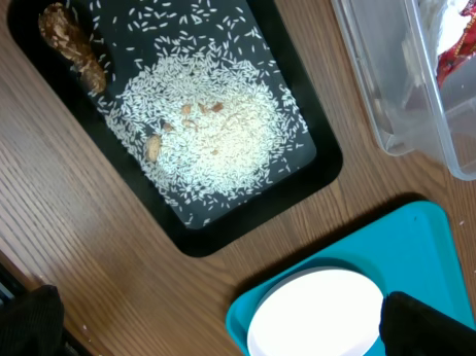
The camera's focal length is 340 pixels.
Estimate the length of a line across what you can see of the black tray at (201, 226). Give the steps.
Real span ≈ 19.9 cm
Edges: (91, 138), (283, 25)
Apparent span = √((283 − 91)² + (138 − 25)²) = 223 px
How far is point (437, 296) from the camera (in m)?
0.477
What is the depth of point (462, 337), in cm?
6.6
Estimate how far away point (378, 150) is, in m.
0.372
